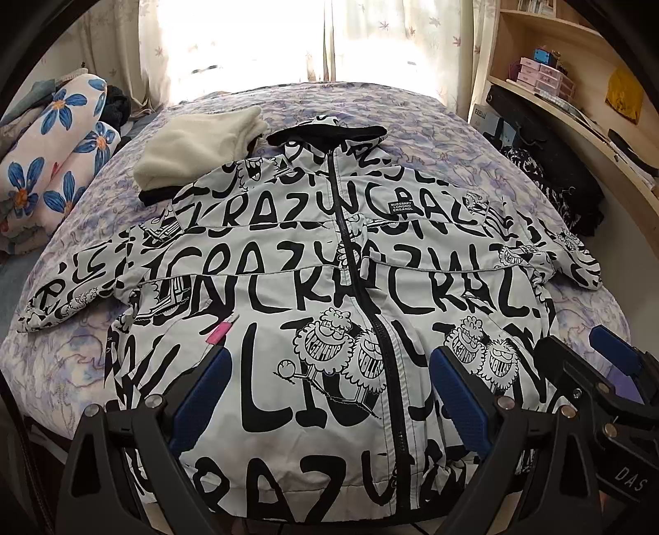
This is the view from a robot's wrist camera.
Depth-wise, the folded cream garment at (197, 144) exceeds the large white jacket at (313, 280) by 5.2 inches.
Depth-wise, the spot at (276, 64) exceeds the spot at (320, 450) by 32.9 inches.
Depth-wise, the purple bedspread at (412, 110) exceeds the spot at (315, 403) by 22.6 inches.
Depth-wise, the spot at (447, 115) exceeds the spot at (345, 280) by 18.0 inches.
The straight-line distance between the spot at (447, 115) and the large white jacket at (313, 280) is 37.9 inches.
